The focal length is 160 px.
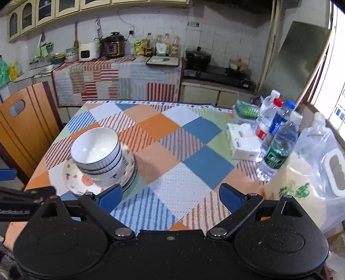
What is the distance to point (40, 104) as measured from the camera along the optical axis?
54.7 cm

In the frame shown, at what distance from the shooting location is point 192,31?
4.302ft

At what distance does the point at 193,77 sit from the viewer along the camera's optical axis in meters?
1.328

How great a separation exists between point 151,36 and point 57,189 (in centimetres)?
156.7

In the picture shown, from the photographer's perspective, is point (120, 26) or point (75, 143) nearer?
point (75, 143)

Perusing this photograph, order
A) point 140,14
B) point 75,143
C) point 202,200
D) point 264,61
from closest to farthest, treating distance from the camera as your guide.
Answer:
point 75,143
point 202,200
point 264,61
point 140,14

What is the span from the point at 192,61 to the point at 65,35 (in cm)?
157.4

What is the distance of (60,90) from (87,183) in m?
1.560

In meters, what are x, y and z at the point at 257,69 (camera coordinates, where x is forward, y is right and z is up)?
(1.300, 0.892, 0.816)

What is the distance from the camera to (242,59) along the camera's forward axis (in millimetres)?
1457

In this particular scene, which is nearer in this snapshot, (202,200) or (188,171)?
(202,200)

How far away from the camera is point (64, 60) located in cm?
135.5

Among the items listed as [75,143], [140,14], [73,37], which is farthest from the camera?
[73,37]

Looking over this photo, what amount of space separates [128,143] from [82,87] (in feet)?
4.161

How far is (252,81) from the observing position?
132.7 centimetres

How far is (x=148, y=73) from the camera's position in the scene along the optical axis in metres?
1.266

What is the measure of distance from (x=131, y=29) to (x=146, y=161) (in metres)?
1.582

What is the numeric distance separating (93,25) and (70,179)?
5.922ft

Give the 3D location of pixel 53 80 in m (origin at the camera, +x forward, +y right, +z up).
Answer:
(1.262, -1.233, 0.741)

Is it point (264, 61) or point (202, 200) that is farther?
point (264, 61)

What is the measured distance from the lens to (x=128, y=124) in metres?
0.586

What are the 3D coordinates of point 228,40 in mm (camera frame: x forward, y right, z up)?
(1327, 625, 1164)

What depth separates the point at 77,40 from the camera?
1328 millimetres
